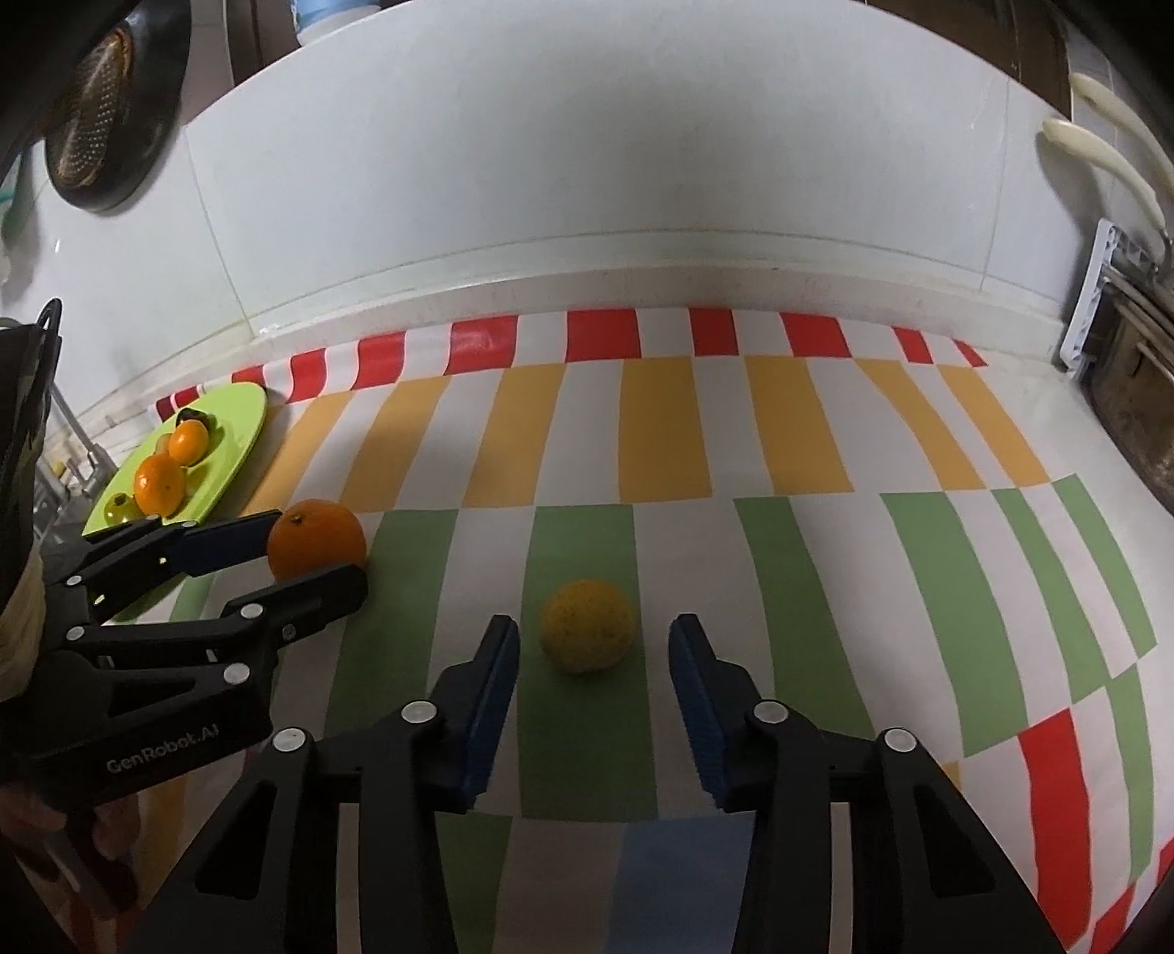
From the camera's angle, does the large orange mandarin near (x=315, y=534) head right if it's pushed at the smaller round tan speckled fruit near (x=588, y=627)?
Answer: yes
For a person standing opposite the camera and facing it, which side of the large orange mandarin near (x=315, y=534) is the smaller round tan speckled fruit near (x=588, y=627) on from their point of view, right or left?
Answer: left
